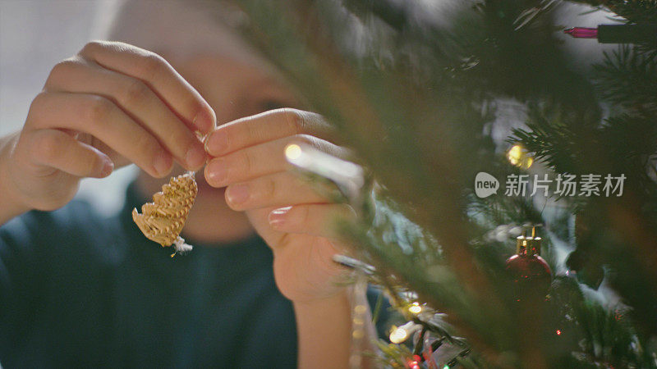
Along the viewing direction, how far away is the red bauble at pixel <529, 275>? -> about 332 millimeters
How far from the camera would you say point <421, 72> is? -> about 318 millimeters
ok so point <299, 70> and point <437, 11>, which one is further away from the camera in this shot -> point <437, 11>
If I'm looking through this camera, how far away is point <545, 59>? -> about 350 millimeters
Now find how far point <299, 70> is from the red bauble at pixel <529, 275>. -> about 185 millimeters
